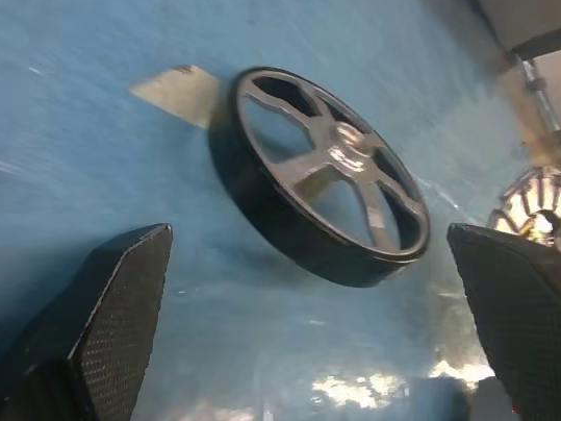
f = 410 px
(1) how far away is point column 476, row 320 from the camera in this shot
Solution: 94 millimeters
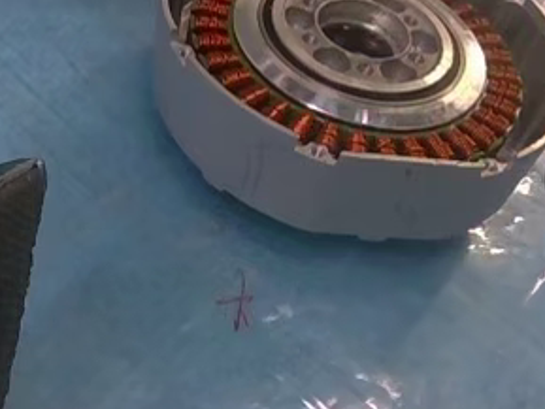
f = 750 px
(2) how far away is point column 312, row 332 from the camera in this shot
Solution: 154 millimeters
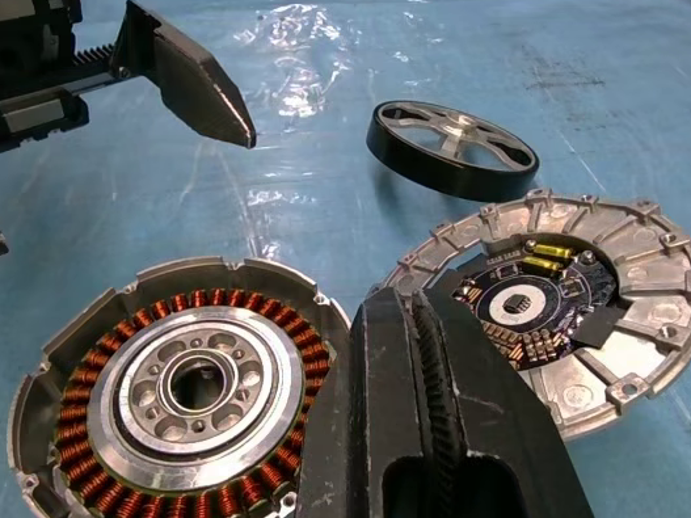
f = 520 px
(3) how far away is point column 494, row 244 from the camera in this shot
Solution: 167 millimeters
